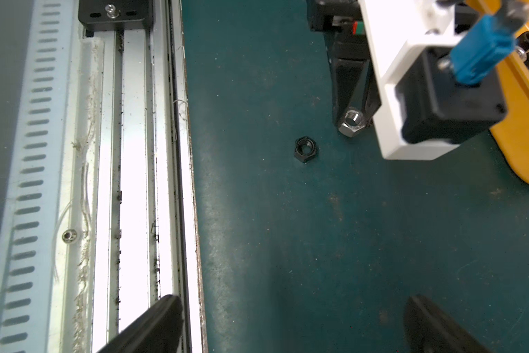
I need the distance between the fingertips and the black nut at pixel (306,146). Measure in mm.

171

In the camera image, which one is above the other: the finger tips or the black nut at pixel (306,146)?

the black nut at pixel (306,146)

